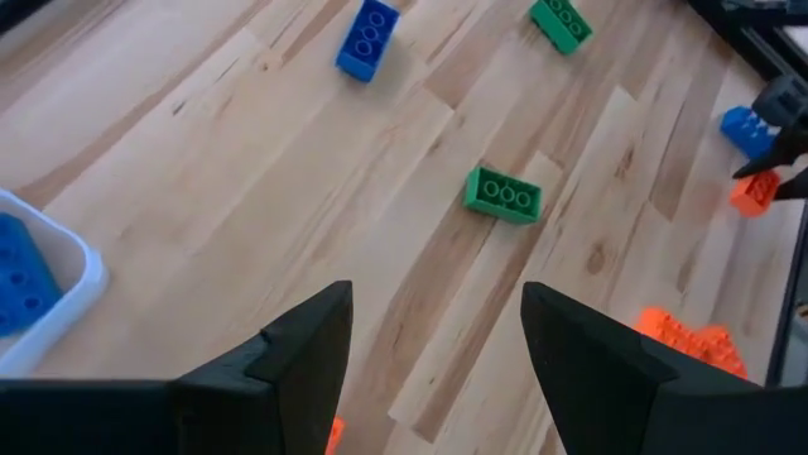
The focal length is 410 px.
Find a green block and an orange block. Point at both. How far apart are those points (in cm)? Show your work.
Green block: pixel (500, 196), depth ≈ 35.1 cm
Orange block: pixel (755, 188), depth ≈ 45.3 cm
Offset across the image ≈ 31.1 cm
Depth offset = 45.3 - 35.1 = 10.2 cm
Straight-line distance = √(offset across the image² + depth offset²) = √(31.1² + 10.2²) = 32.7 cm
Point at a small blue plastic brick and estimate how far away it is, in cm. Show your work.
Pixel: (369, 37)
Edge pixels: (348, 31), (385, 48)
Apparent size = √((385 - 348)² + (48 - 31)²) = 41 px
Physical size ≈ 3.3 cm
Depth = focal length × physical size / apparent size = 410 × 3.3 / 41 = 33.0 cm
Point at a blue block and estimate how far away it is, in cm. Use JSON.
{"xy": [29, 290], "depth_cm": 22.9}
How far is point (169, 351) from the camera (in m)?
0.267
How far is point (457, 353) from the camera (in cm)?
33.5
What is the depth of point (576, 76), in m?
0.443
